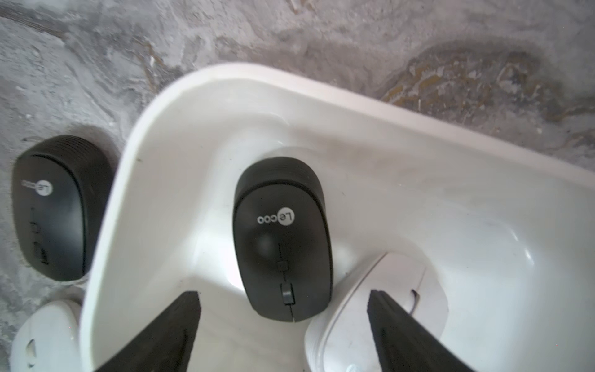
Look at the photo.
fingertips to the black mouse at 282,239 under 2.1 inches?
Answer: yes
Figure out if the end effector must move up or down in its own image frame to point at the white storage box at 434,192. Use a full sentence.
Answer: The gripper, to aim squarely at the white storage box, must move in the image up.
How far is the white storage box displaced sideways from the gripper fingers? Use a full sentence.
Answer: The side-to-side move that centers the gripper on the white storage box is 3.9 inches to the right.
